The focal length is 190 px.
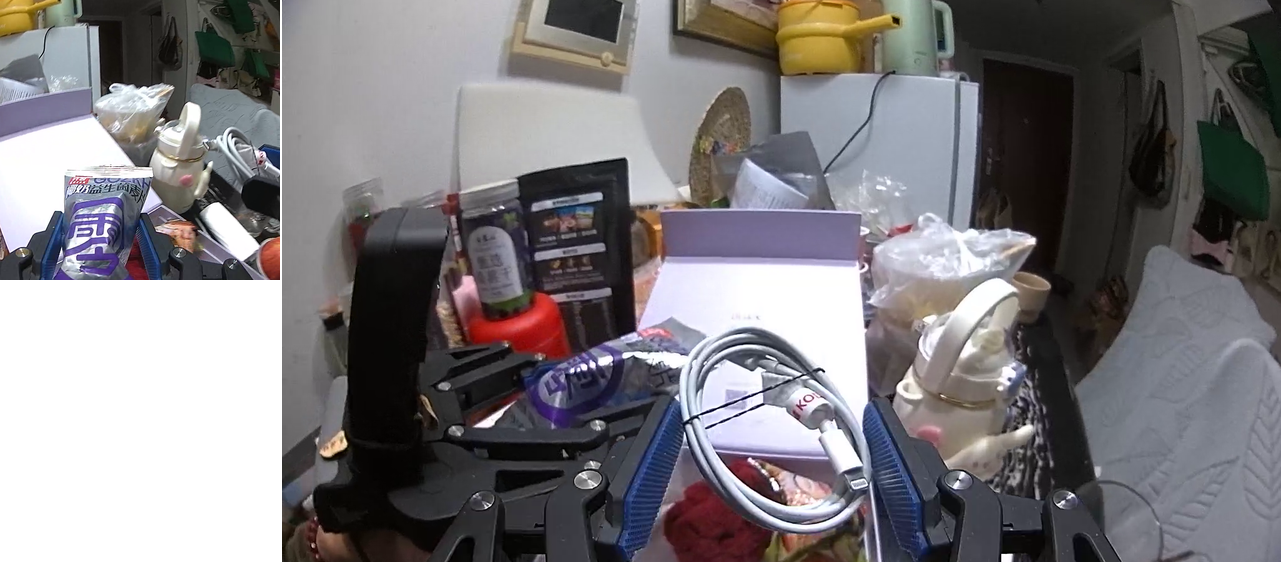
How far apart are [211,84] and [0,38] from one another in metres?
1.77

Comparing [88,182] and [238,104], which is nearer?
[88,182]

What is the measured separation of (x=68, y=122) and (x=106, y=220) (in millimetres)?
283

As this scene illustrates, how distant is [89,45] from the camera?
2.623 feet

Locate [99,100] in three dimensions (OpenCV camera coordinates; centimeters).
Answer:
(-8.9, -9.2, 41.9)

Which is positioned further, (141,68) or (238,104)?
(141,68)

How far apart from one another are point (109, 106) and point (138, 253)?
0.27 meters

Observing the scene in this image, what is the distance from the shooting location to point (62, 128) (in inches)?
12.24

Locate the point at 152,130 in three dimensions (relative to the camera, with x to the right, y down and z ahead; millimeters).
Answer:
(28, -22, 430)

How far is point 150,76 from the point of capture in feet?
10.01

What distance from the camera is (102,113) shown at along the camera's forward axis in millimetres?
368

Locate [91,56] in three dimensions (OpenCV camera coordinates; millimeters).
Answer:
(-211, -405, 825)

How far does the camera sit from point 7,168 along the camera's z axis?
21.7 cm

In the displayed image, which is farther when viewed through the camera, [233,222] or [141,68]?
[141,68]

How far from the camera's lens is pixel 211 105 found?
843mm

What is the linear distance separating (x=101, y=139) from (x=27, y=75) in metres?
0.26

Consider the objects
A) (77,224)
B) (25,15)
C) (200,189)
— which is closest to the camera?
(77,224)

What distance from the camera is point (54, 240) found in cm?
7.7

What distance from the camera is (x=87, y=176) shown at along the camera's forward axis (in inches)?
4.37

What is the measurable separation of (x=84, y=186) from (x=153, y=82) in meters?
3.06

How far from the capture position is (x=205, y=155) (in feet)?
1.01

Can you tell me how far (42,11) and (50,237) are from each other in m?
1.09

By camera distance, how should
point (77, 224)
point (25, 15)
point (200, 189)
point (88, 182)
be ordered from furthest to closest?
point (25, 15) > point (200, 189) > point (88, 182) > point (77, 224)
